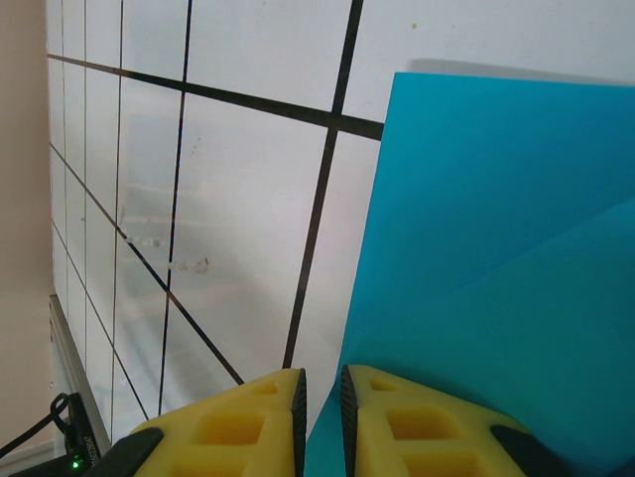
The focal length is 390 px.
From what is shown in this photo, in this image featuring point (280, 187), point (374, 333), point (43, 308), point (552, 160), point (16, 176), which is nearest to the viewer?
point (552, 160)

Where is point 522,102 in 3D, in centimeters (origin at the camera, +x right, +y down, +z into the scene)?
(3.2, -2.2, 6.1)

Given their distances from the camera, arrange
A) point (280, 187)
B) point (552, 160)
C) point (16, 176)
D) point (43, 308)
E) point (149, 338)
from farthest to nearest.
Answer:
point (43, 308)
point (16, 176)
point (149, 338)
point (280, 187)
point (552, 160)

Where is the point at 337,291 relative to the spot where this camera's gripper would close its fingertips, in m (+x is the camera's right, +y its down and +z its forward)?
(0.003, -0.021, 0.011)

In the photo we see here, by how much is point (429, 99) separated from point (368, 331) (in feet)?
0.165

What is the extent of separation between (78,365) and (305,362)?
0.440 meters

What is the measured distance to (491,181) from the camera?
0.212 ft

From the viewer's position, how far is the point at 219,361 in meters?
0.162

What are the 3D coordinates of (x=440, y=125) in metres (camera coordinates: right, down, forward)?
(0.023, -0.022, 0.072)

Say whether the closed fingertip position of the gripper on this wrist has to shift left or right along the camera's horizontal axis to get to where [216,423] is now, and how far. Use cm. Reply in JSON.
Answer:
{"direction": "left", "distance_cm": 2.0}

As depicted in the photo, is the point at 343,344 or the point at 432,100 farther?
the point at 343,344

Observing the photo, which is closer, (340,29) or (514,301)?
(514,301)

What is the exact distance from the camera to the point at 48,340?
24.10 inches

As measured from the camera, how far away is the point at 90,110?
306 millimetres

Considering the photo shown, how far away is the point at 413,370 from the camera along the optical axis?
0.260 ft

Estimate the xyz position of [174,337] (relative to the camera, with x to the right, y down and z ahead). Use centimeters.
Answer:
(-7.3, 4.8, 20.0)

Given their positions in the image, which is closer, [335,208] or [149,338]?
[335,208]

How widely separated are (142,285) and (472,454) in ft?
0.722

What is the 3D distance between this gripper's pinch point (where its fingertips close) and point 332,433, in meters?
0.017

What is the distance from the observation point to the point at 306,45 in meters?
0.107

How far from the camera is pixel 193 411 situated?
6.9cm

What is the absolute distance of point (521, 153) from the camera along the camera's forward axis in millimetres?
61

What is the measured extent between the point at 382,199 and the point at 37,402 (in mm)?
784

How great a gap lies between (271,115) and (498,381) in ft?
0.313

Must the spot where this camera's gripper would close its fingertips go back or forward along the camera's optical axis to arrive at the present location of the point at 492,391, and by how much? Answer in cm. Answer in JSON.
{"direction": "back", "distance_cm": 2.6}

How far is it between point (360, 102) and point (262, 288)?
0.226ft

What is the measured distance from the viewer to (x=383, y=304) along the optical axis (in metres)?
0.085
